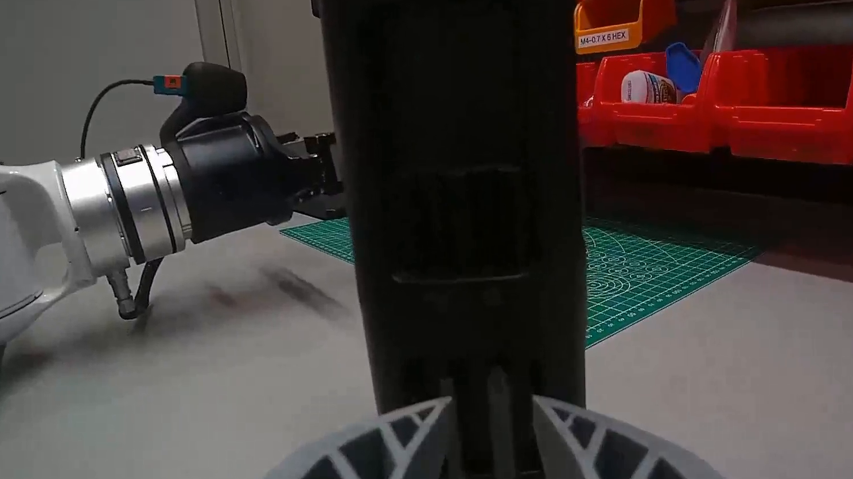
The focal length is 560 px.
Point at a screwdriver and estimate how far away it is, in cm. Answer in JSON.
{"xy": [453, 84], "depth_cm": 10.8}
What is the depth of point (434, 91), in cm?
10.8
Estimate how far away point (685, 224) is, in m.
0.53
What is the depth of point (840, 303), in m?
0.33
